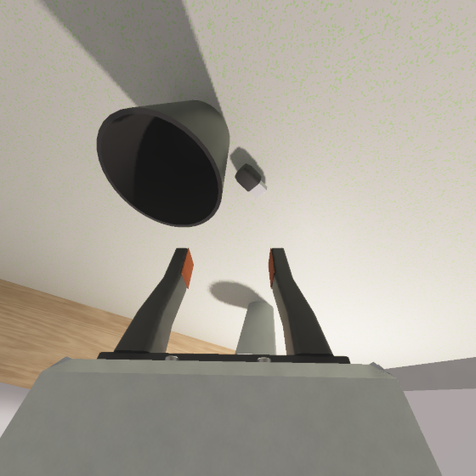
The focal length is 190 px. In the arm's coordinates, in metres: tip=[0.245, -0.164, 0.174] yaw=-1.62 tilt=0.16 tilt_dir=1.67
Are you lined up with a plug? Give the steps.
Plug: pixel (251, 180)
Going straight down, the gripper lands at: (251, 177)
Offset right in the image ~ 0.000 m
Offset up in the image ~ -0.004 m
Image right, in the arm's axes = (cos(yaw), sin(yaw)) = (cos(-1.62), sin(-1.62)) = (-0.049, -0.999)
Image up, in the arm's axes = (-sin(yaw), cos(yaw)) = (0.999, -0.049)
Move = offset right * image right + offset up * image up = 0.000 * (-0.049, -0.999) + (-0.004) * (0.999, -0.049) = (-0.004, 0.000) m
New position = tip + move = (0.245, -0.164) + (-0.004, 0.000) = (0.241, -0.164) m
Distance to move = sqrt((-0.004)**2 + 0.000**2) = 0.004 m
Lined up (within 0.02 m)? 0.004 < 0.02, so yes
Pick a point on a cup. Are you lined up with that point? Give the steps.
Cup: pixel (167, 160)
Going straight down, the gripper lands at: (251, 177)
Offset right in the image ~ -0.086 m
Offset up in the image ~ 0.019 m
Image right, in the arm's axes = (cos(yaw), sin(yaw)) = (cos(-1.62), sin(-1.62)) = (-0.049, -0.999)
Image up, in the arm's axes = (-sin(yaw), cos(yaw)) = (0.999, -0.049)
Move = offset right * image right + offset up * image up = -0.086 * (-0.049, -0.999) + 0.019 * (0.999, -0.049) = (0.023, 0.085) m
New position = tip + move = (0.245, -0.164) + (0.023, 0.085) = (0.268, -0.079) m
Distance to move = sqrt(0.023**2 + 0.085**2) = 0.088 m
Lined up (within 0.02 m)? 0.088 >= 0.02, so no
